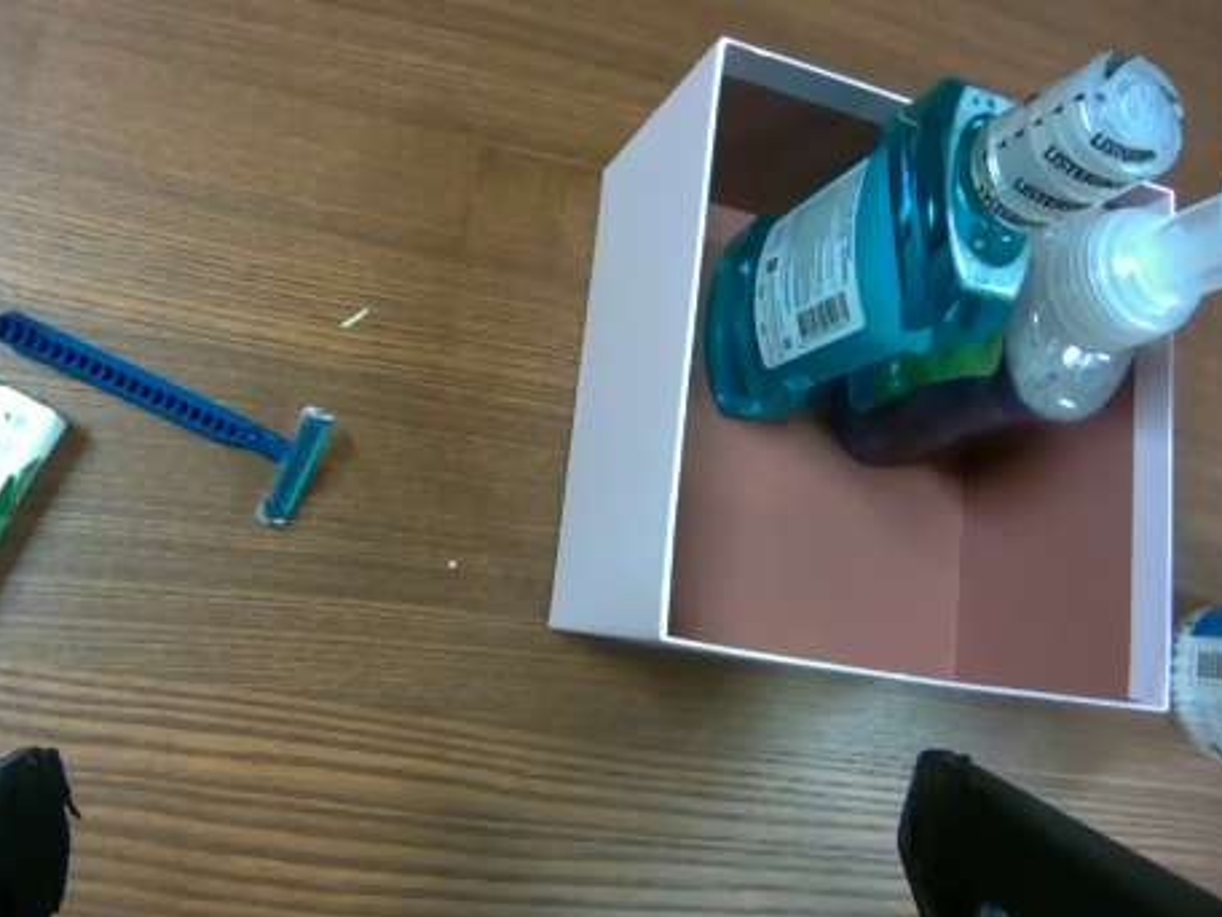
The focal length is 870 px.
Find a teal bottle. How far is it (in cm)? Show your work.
Pixel: (866, 280)
Edges: (715, 399), (1154, 68)
Size in pixels = √((1154 − 715)² + (399 − 68)²) = 550 px
True size ≈ 17.3 cm
Distance from the camera = focal length × true size ÷ size in pixels = 870 × 17.3 ÷ 550 = 27.4 cm
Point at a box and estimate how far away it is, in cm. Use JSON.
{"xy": [974, 575], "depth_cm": 37.4}
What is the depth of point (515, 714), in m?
0.32
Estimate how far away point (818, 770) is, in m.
0.35
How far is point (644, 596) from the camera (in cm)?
25.3
